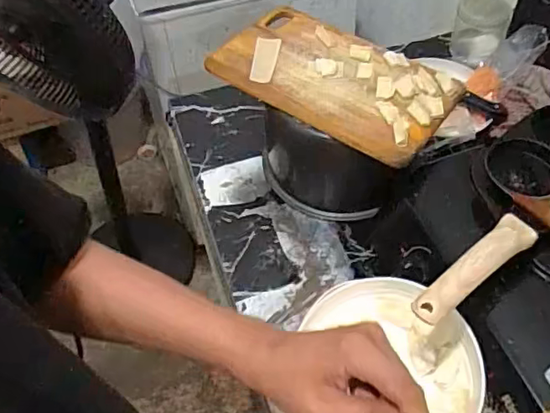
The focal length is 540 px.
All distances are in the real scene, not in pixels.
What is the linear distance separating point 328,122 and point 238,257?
0.719 ft

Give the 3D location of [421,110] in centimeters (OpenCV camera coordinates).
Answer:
(18.0, -11.8, 64.0)

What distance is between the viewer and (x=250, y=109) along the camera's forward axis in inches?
35.03

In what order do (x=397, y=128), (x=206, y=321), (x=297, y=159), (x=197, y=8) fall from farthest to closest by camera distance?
(x=197, y=8) → (x=297, y=159) → (x=397, y=128) → (x=206, y=321)

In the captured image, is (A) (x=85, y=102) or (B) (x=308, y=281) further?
(A) (x=85, y=102)

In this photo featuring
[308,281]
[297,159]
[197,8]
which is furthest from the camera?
[197,8]

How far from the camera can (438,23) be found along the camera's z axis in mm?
1147

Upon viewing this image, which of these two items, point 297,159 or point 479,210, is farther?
point 297,159

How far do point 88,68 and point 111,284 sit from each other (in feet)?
1.94

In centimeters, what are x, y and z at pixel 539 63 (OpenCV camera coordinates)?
(44.7, -24.1, 85.1)

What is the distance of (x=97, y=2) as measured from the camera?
74.6cm

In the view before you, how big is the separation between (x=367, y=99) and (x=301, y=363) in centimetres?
40.5

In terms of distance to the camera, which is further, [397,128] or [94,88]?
[94,88]

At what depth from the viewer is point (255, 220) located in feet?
2.55

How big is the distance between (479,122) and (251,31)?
0.39 meters

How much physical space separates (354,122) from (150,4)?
58.6 centimetres

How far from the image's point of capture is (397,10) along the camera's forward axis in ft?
3.81

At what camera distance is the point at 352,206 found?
0.76 meters

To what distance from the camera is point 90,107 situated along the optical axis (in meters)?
1.03

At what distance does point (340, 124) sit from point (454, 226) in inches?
7.90

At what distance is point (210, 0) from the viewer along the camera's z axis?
1.06 metres

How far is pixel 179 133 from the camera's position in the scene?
897 mm

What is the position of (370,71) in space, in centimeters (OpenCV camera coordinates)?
(12.9, -18.0, 70.0)
